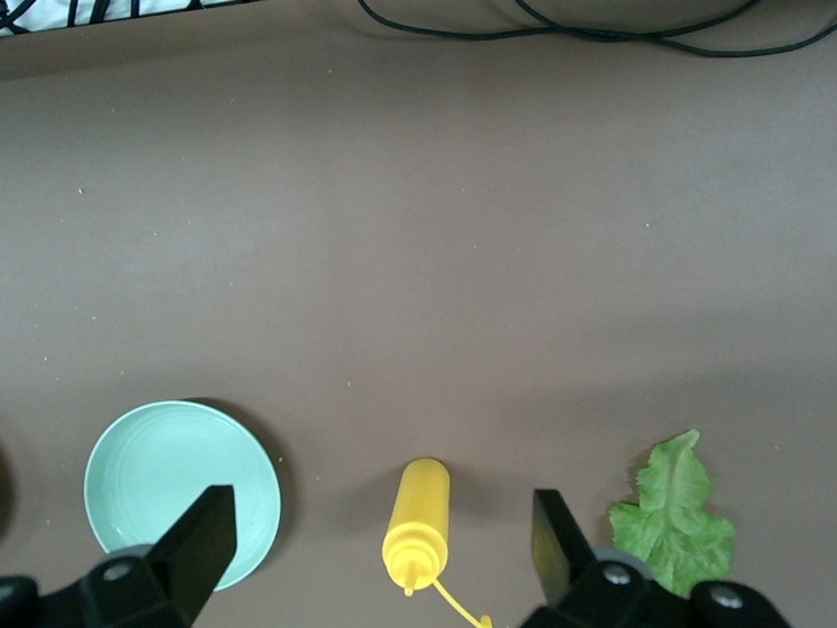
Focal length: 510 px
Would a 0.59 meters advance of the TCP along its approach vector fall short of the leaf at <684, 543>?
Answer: no
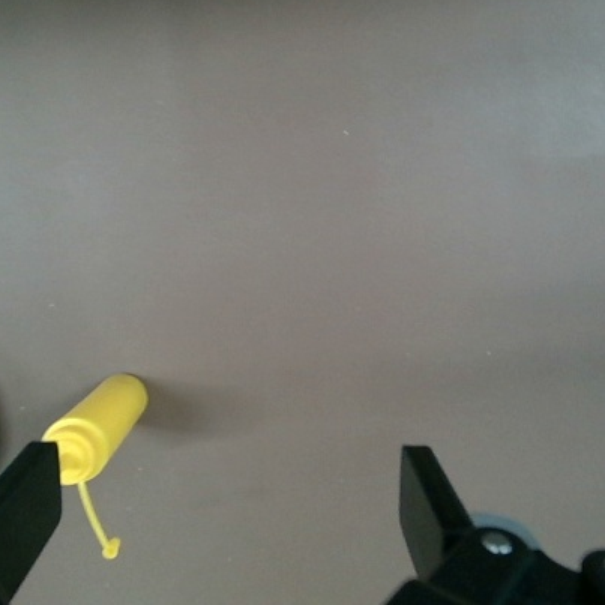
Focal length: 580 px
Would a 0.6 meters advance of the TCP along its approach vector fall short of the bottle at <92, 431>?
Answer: no
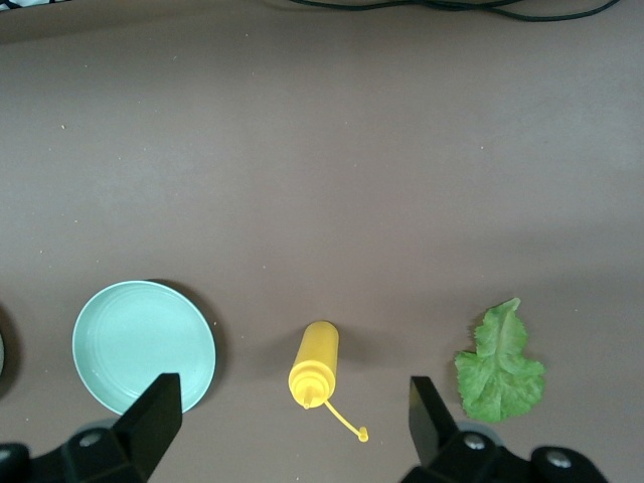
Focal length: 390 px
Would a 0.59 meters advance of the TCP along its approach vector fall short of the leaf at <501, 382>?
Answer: no
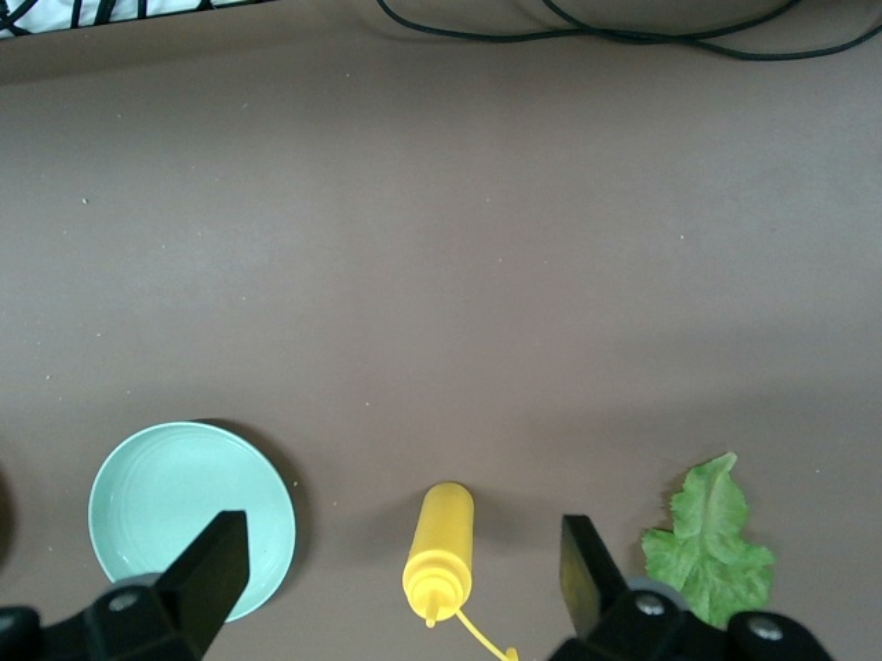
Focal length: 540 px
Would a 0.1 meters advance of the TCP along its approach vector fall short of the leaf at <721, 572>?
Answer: yes
